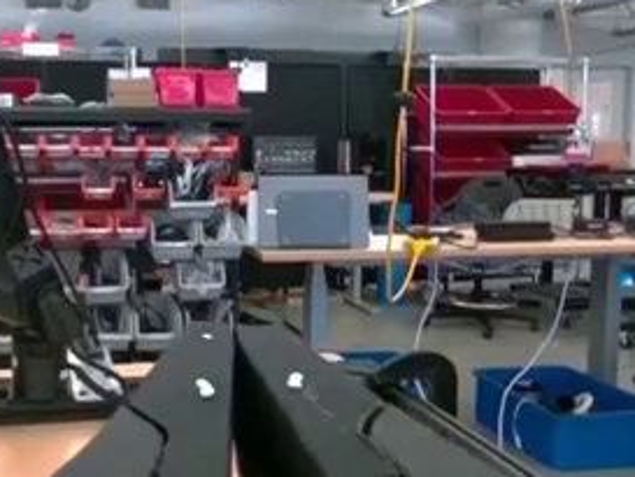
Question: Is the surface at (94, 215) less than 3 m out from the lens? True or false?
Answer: True.

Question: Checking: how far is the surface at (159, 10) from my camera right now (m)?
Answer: Approximately 4.77 m.

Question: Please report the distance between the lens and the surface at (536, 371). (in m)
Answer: Approximately 2.90 m.

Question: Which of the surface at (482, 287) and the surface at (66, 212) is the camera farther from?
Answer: The surface at (482, 287).

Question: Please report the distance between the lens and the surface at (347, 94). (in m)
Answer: Approximately 4.40 m.

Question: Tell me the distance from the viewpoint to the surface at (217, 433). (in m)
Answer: Approximately 0.07 m.

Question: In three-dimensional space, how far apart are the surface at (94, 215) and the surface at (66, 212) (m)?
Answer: Approximately 0.08 m.

